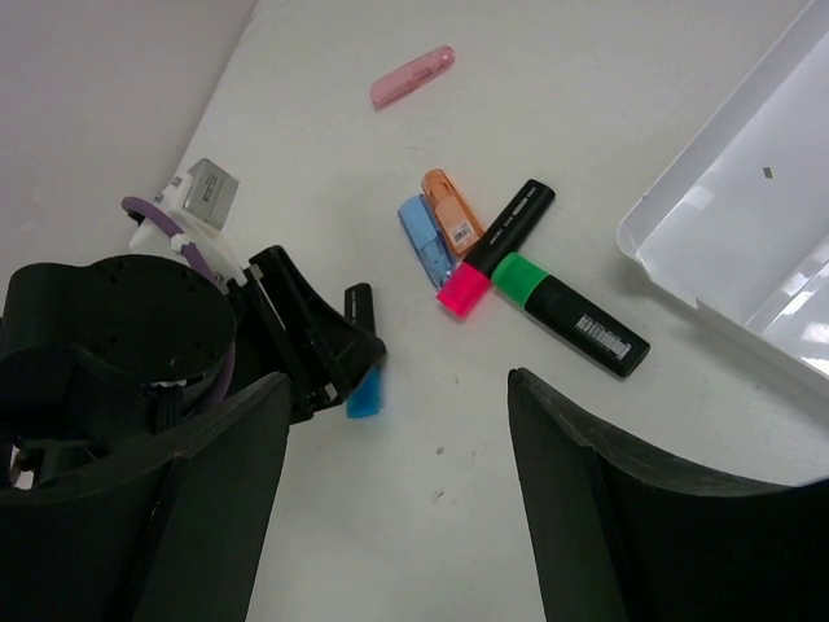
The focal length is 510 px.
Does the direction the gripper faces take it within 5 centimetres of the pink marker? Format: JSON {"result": false}
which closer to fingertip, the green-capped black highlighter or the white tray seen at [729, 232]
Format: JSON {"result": "green-capped black highlighter"}
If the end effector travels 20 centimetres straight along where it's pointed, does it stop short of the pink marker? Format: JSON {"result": true}
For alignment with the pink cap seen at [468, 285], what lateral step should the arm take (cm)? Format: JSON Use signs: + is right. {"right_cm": 4.0}
